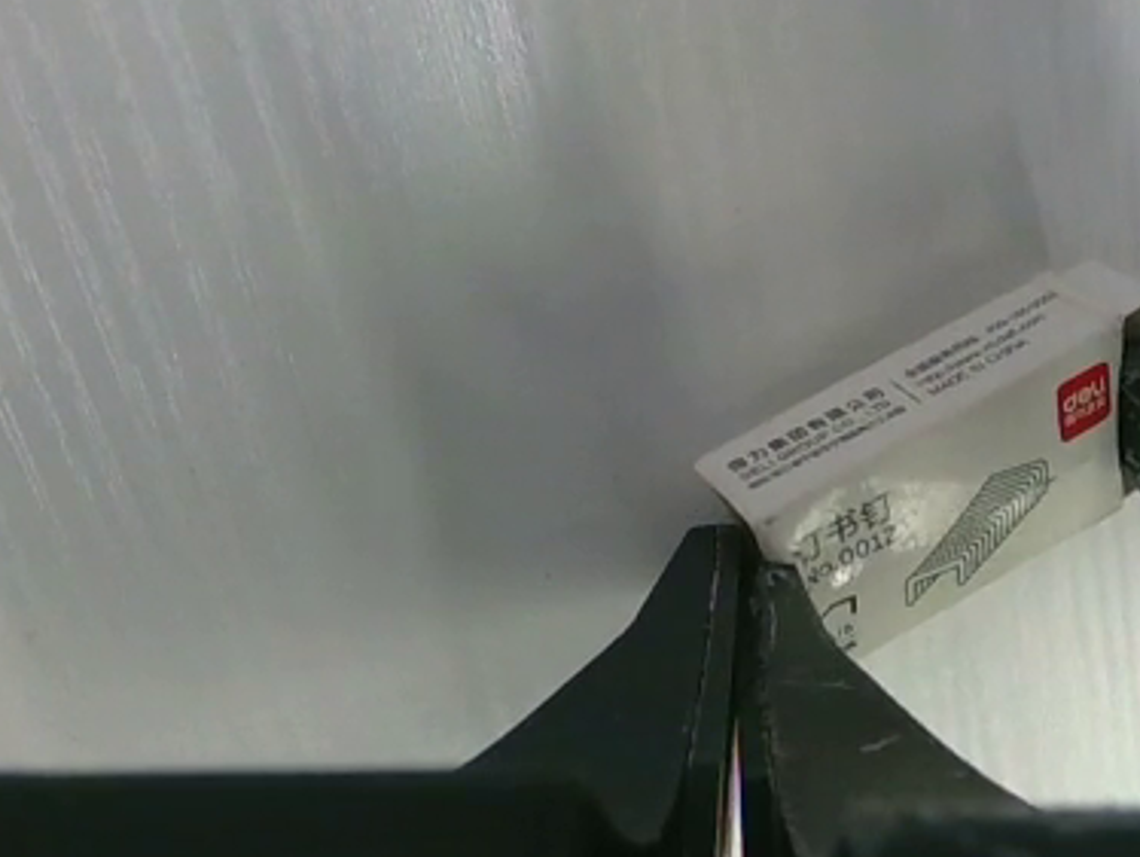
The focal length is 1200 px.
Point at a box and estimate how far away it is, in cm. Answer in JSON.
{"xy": [964, 452], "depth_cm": 14.1}
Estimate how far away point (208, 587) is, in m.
0.125
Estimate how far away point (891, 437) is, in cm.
13.7
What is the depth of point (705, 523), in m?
0.149
